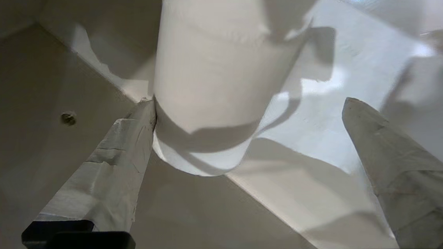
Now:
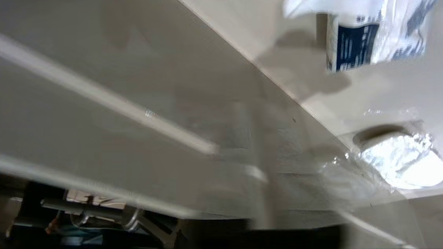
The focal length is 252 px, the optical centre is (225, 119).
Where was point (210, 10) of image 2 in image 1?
[258, 183]
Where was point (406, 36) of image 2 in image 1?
out of view
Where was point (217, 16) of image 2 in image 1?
[265, 189]
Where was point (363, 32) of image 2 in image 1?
out of view
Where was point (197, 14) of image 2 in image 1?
[240, 186]
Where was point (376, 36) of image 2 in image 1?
out of view
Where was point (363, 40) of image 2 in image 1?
out of view
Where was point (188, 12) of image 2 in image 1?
[231, 187]
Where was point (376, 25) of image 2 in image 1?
out of view
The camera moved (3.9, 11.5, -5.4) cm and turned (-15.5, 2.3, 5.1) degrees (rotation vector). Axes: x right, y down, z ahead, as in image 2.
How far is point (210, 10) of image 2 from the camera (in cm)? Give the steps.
Same point in image 1: (258, 183)
Lens distortion: small
Corrected for the turn = (258, 183) rotated by (15.5, -2.3, -5.1) degrees = (249, 111)
Shift in y = 111 - 10 = 101 px
Pixels from centre = 111 - 119 = -8 px
Depth = (focal length · move down - pixels from centre · move ahead) / shift = (252 · 11.5 - (-8) · (-5.4)) / 101 = (2898 - 43.2) / 101 = 2854.8 / 101 = 28.3 cm
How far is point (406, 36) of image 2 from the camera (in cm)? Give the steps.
Same point in image 1: out of view, so can't triangulate
Depth ≈ 24.2 cm
